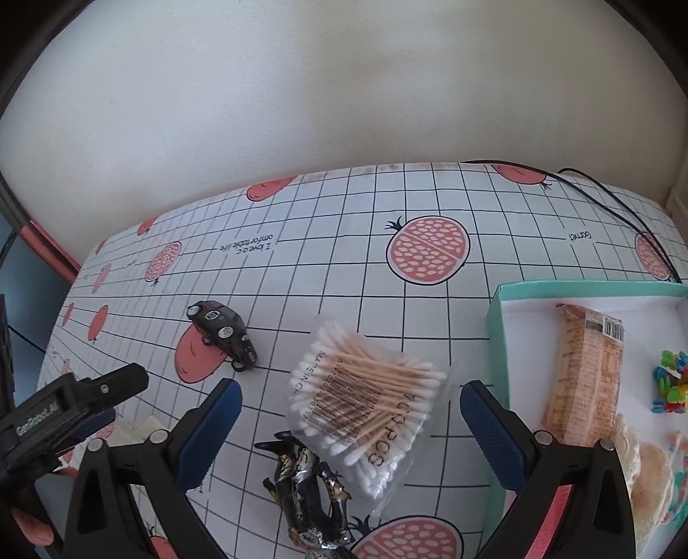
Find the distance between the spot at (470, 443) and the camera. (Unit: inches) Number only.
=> 4.6
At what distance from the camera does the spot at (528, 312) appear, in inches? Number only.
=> 5.4
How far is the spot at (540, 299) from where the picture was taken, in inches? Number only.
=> 5.0
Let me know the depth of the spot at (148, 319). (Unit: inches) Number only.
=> 9.2
